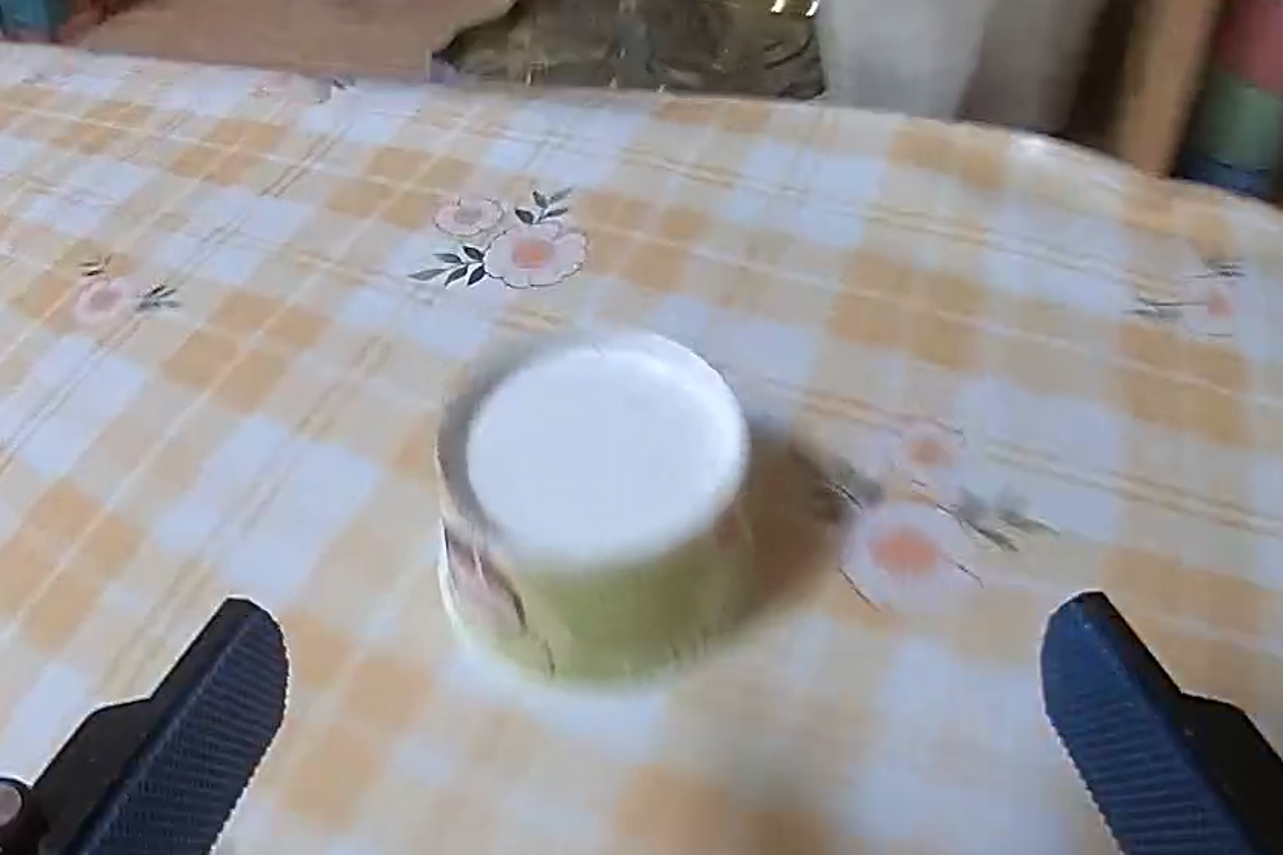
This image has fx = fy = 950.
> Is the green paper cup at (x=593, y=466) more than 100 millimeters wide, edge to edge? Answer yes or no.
no
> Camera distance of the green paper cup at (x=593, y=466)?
approximately 211 millimeters
